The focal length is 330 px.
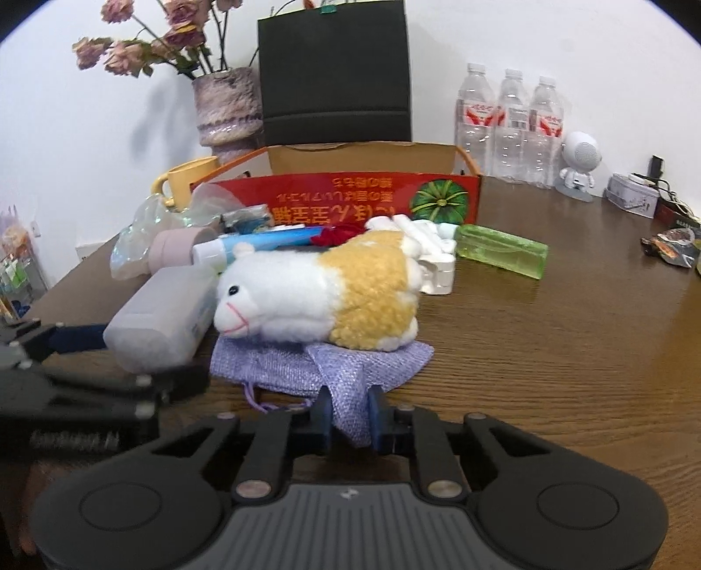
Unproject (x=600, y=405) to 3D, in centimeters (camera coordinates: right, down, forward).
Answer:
(15.2, 5.5, 15.0)

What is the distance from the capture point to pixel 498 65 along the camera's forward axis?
1.371ft

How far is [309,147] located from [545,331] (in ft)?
1.491

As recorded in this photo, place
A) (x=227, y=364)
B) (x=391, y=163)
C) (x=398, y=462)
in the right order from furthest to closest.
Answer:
(x=391, y=163) > (x=227, y=364) > (x=398, y=462)

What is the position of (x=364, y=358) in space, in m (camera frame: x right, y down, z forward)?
(0.006, 0.019, 0.142)

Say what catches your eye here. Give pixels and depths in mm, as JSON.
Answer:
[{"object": "green case", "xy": [502, 250], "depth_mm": 263}, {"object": "wooden table", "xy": [570, 351], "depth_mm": 189}, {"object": "red cardboard box", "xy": [351, 197], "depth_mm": 310}, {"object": "lilac woven pouch", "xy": [320, 366], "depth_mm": 140}]

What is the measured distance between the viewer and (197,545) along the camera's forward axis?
0.038 meters

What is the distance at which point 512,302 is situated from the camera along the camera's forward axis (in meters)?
0.235

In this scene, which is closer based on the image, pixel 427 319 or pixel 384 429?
pixel 384 429

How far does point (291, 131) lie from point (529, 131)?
0.420m

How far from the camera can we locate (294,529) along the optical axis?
4.5 centimetres

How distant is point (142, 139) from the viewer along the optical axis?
633mm

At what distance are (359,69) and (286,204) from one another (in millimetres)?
281

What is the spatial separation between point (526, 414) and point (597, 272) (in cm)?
22.1

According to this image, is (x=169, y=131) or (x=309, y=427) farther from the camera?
(x=169, y=131)

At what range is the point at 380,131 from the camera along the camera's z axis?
45.6cm

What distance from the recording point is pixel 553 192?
1.616 feet

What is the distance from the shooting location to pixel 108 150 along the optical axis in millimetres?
659
